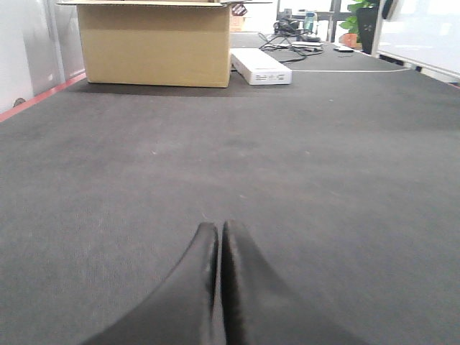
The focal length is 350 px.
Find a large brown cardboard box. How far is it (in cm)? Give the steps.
Location: (142, 41)
Edge pixels: (82, 43), (228, 43)
Apparent size = 228 − 82 = 146 px
Physical size ≈ 44.5 cm
Distance = focal length × physical size / apparent size = 350 × 44.5 / 146 = 106.7 cm
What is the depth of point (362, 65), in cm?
150.3
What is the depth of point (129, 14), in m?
1.03
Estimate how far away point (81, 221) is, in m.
0.44
